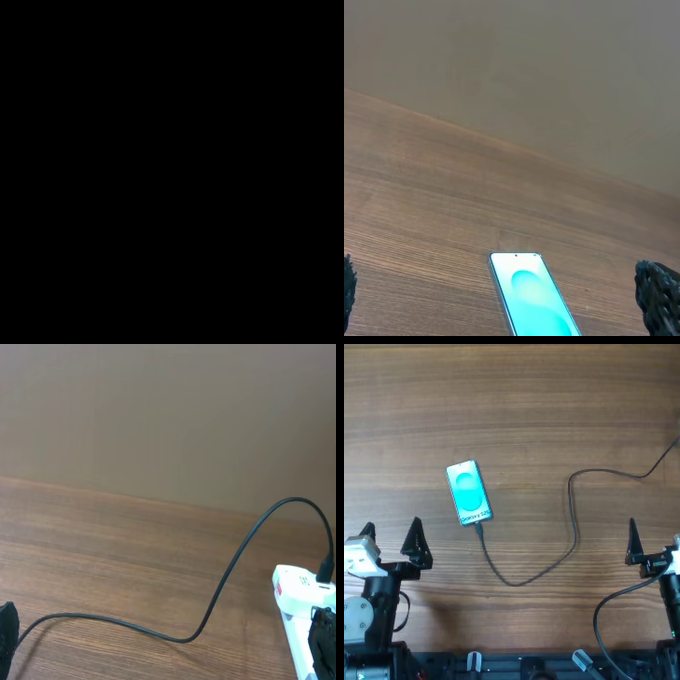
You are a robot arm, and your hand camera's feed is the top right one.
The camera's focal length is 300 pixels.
wrist cam: the phone at column 528, row 303 above or below the jaws' center line, how far
Measure in cm. Reply in plain English.
Go 18.0 cm down.

Which way is the phone at column 528, row 303 from the gripper, left or right? Reply in plain English.
That's right.

how far ahead along the gripper direction is the phone at column 528, row 303
Measure in cm. Reply in plain English.
14.0 cm in the pointing direction.

